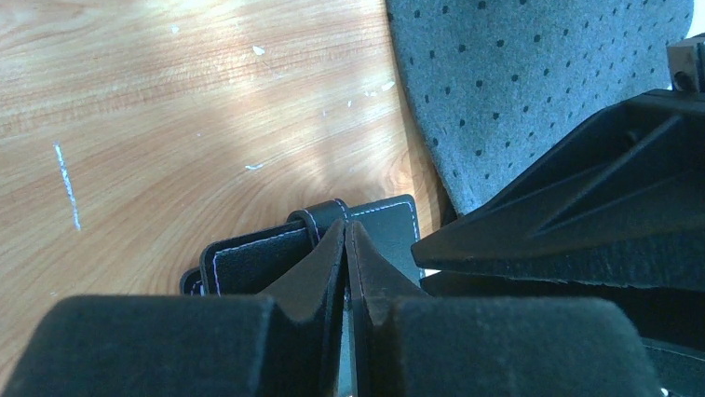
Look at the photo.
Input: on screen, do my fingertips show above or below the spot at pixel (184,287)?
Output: above
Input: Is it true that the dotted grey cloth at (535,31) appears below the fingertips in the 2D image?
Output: no
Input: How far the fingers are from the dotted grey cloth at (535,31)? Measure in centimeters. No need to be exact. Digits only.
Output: 16
